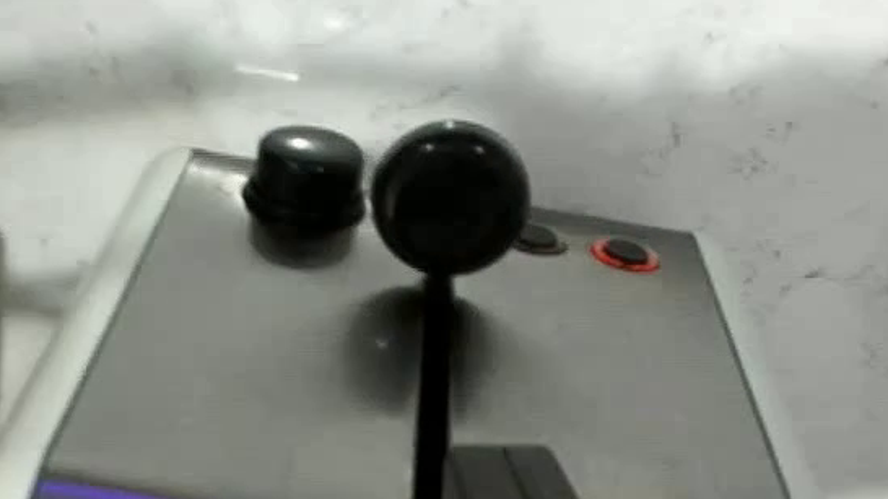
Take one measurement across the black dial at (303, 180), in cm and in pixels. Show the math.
Physical size ≈ 2.6 cm
Edge pixels: (303, 127), (303, 242)
Apparent size = 242 - 127 = 115 px
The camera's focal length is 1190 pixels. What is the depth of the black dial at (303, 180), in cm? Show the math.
Distance = focal length × physical size / apparent size = 1190 × 2.6 / 115 = 26.9 cm
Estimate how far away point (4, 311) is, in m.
0.365
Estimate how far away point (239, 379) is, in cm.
22.8
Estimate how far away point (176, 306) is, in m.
0.242
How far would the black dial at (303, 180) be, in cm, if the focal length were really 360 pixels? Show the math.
Distance = focal length × physical size / apparent size = 360 × 2.6 / 115 = 8.1 cm
